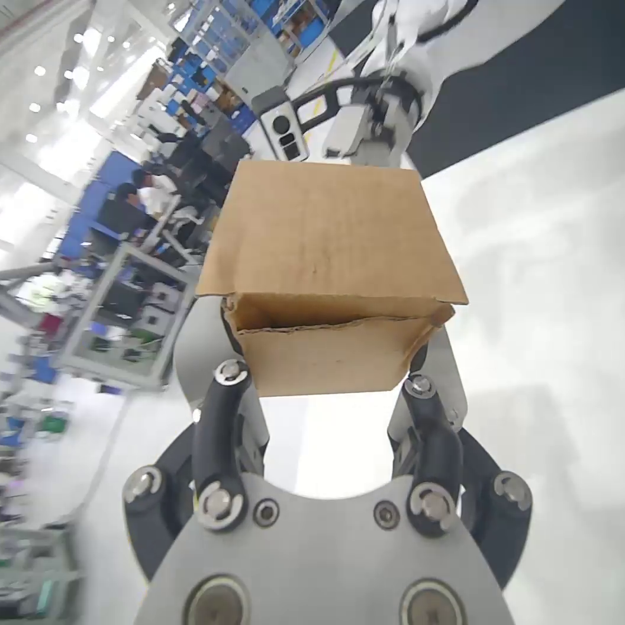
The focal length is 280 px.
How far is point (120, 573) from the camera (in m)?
1.917
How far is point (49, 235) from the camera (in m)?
5.220
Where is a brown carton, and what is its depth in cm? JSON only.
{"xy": [334, 270], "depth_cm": 9.3}
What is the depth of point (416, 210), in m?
0.114
